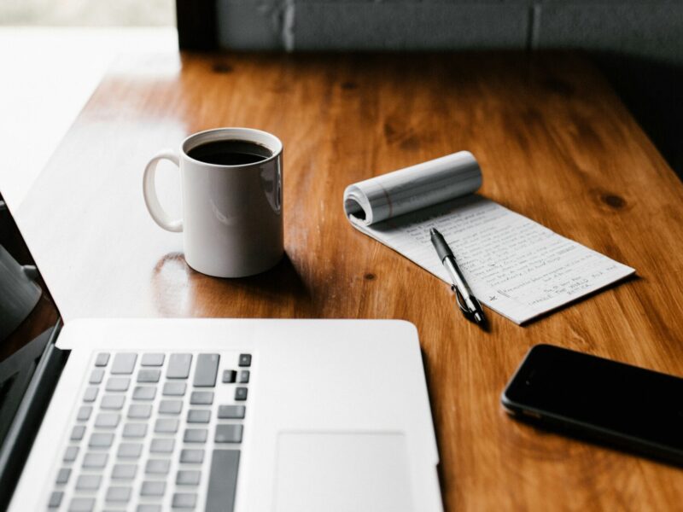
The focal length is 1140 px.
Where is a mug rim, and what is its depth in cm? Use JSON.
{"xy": [236, 137], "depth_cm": 83.7}
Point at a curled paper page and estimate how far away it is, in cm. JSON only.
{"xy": [412, 189], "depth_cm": 91.9}
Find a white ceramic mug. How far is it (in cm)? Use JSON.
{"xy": [224, 205], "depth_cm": 79.5}
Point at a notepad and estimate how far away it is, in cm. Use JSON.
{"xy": [477, 238], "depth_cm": 88.7}
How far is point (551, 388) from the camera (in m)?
0.711
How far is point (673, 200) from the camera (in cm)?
95.8
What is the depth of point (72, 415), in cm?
68.9
